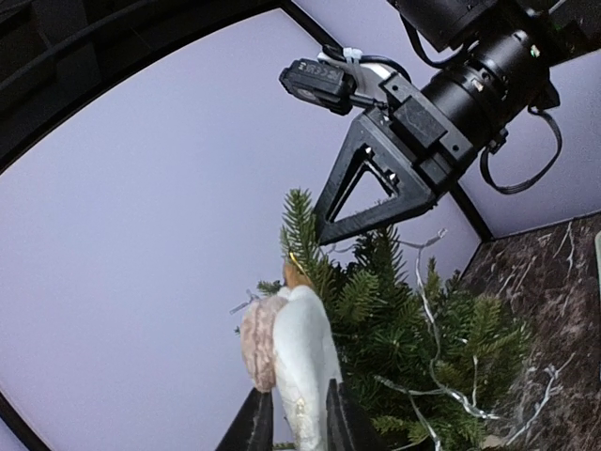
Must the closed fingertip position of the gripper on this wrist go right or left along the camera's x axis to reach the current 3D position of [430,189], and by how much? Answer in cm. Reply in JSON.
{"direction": "right", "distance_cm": 7.3}

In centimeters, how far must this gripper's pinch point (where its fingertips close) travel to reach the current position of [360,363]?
13.1

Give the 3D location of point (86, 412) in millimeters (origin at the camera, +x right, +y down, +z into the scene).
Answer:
(-411, 370, 479)

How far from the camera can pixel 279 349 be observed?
8.1 cm

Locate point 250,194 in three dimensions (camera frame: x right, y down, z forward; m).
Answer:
(-0.090, -0.068, 0.684)

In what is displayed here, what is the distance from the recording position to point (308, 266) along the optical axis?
0.643 ft

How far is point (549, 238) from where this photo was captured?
58.4 centimetres

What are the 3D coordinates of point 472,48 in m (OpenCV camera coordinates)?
(0.121, -0.119, 0.170)

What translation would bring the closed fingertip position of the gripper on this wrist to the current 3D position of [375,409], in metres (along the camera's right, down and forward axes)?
(0.058, 0.079, 0.113)

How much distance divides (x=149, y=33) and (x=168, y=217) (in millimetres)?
2675

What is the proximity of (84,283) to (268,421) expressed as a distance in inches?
24.41

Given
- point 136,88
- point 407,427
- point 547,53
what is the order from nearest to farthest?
point 547,53, point 407,427, point 136,88

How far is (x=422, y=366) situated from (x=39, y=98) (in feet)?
10.918

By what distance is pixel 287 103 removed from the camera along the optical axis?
762 mm

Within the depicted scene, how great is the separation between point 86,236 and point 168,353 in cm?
28.5

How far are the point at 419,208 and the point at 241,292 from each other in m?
0.517

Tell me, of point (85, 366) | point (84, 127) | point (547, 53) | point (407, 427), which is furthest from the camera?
point (84, 127)

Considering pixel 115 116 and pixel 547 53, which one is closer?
pixel 547 53

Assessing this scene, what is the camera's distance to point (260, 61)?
0.765m

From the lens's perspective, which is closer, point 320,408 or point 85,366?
point 320,408

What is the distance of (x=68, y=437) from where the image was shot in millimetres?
449

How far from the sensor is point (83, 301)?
0.529 meters

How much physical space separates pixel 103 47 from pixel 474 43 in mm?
3102

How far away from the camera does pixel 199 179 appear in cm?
65.4

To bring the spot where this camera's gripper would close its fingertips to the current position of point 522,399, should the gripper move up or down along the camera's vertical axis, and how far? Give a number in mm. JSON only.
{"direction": "down", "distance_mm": 208}

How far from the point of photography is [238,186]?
678 millimetres
